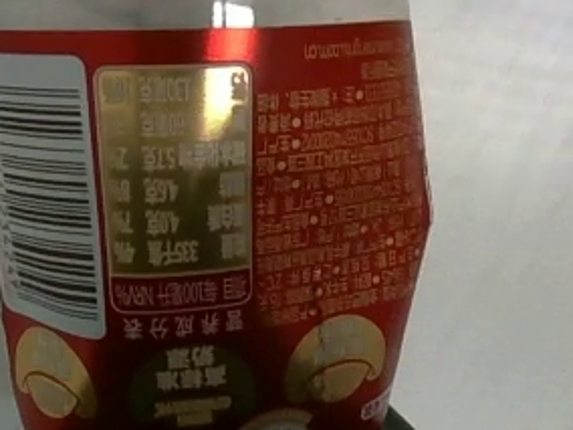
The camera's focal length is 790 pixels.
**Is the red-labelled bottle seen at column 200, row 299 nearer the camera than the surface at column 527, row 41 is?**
yes

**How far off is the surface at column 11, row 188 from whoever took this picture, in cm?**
The camera is 9.4 cm from the surface at column 11, row 188.

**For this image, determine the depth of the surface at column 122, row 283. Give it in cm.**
I'd say 9.2 cm.

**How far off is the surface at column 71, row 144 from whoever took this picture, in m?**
Maybe 0.089 m.

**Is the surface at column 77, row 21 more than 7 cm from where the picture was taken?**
yes

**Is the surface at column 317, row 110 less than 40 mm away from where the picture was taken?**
no

